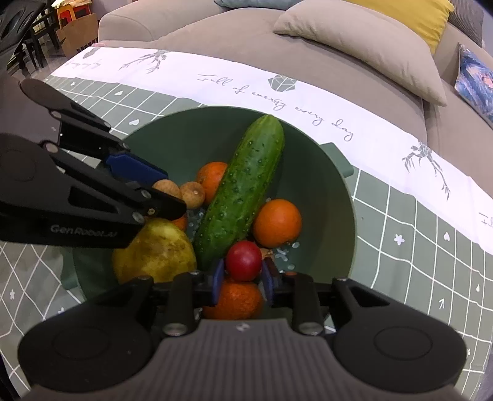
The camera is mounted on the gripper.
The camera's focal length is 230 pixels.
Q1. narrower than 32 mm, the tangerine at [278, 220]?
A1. no

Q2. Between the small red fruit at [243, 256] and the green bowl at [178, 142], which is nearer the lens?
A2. the small red fruit

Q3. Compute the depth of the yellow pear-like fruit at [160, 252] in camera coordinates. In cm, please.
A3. 13.1 cm

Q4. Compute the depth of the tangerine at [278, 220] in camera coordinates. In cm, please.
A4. 18.3 cm

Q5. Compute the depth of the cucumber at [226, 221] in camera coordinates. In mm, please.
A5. 170 mm

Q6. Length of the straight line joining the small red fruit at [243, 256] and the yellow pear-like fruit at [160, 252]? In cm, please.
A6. 5.2 cm

